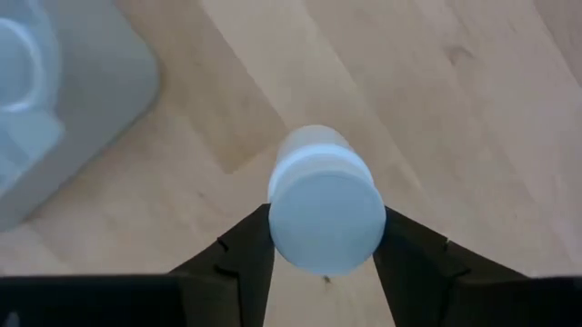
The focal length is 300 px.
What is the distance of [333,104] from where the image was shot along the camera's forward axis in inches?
6.72

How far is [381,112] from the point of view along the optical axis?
169 mm

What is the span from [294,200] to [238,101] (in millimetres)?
108

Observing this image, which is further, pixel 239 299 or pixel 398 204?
pixel 398 204

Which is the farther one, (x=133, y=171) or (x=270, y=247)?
(x=133, y=171)

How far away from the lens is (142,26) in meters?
0.174

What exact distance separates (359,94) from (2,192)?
0.190 m

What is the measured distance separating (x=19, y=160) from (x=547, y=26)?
10.64 inches

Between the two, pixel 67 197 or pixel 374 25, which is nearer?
pixel 374 25

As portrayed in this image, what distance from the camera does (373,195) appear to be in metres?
0.086

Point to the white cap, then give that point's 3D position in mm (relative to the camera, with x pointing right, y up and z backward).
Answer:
(325,218), at (10, -16, -87)

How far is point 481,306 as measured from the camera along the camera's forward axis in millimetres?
50

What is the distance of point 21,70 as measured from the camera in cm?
11.9

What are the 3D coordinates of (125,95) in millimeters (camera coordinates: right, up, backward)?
(-101, 42, -178)

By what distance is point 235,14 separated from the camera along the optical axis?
16.7cm

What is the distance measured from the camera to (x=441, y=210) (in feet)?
0.576

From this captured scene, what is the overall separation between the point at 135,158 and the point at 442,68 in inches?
7.60

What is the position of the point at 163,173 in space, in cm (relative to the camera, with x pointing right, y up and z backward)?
(-8.3, -0.6, -19.1)
